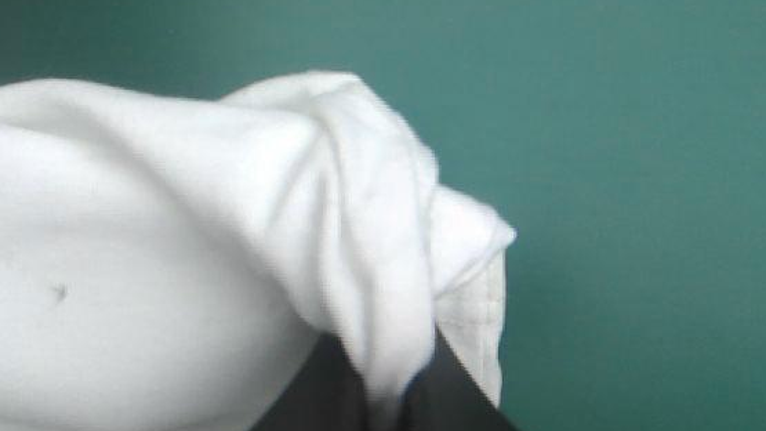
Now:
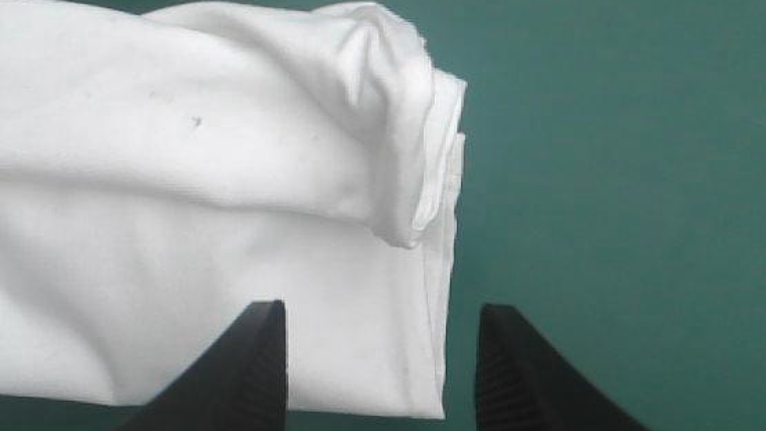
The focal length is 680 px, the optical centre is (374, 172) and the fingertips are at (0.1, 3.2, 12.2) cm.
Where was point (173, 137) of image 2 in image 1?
[22, 322]
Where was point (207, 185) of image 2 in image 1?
[88, 409]
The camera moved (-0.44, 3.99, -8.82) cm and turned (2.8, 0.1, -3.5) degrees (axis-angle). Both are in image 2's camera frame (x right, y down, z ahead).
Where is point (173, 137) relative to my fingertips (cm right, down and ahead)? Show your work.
In image 1: (22, 322)
Lens distortion: small
With the camera's turn undone = (22, 322) rotated by (-2.8, -0.1, 3.5) degrees = (7, 335)
Disparity in y = 335 − 137 = 198 px
Pixels from centre = 335 − 172 = 163 px
Depth = (focal length × move down − pixels from centre × move ahead) / disparity = (680 × 3.99 − 163 × (-8.82)) / 198 = (2713.2 − (-1437.66)) / 198 = 4150.86 / 198 = 21.0 cm
Right of the camera = (x − centre x) × depth / focal length = (173 − 374) × 21.0 / 680 = -6.2 cm
Down from the camera = (y − centre y) × depth / focal length = (137 − 172) × 21.0 / 680 = -1.1 cm
From the fingertips = (right, down, depth) − fingertips = (-6.2, -1.1, 21.0) − (0.1, 3.2, 12.2) = (-6.3, -4.3, 8.8) cm
Between the fingers? no
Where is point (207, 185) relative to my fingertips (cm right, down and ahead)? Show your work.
In image 1: (88, 409)
Lens distortion: small
With the camera's turn undone = (88, 409) rotated by (-2.8, -0.1, 3.5) degrees = (66, 429)
Disparity in y = 429 − 185 = 244 px
Pixels from centre = 429 − 172 = 257 px
Depth = (focal length × move down − pixels from centre × move ahead) / disparity = (680 × 3.99 − 257 × (-8.82)) / 244 = (2713.2 − (-2266.74)) / 244 = 4979.94 / 244 = 20.4 cm
Right of the camera = (x − centre x) × depth / focal length = (207 − 374) × 20.4 / 680 = -5.0 cm
Down from the camera = (y − centre y) × depth / focal length = (185 − 172) × 20.4 / 680 = 0.4 cm
From the fingertips = (right, down, depth) − fingertips = (-5.0, 0.4, 20.4) − (0.1, 3.2, 12.2) = (-5.1, -2.8, 8.2) cm
Between the fingers? no
